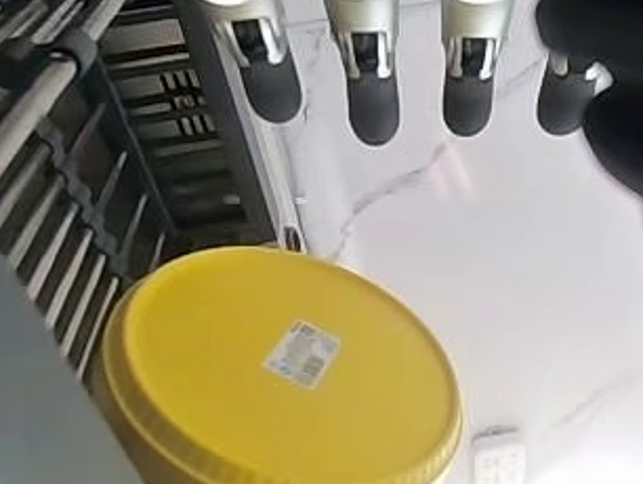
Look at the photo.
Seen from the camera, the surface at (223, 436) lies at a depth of 0.30 meters.
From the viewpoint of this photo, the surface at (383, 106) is 0.17 meters away.
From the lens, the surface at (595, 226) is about 0.69 meters away.
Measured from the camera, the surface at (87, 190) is 0.38 meters away.
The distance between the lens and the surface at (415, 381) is 0.37 meters.
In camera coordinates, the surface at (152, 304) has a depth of 0.36 meters.
